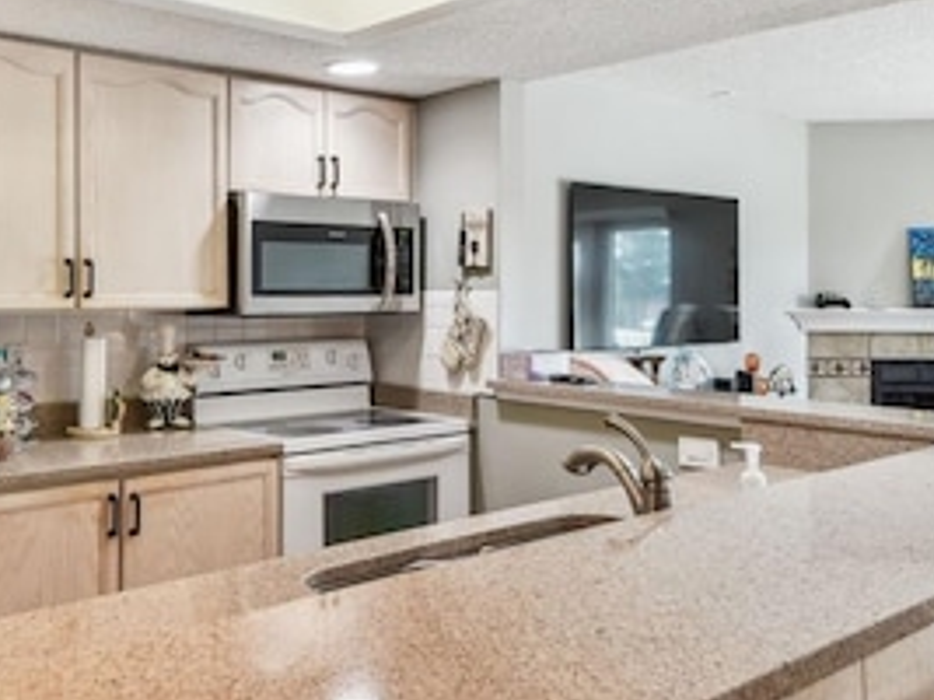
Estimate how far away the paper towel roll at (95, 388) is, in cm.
310.0
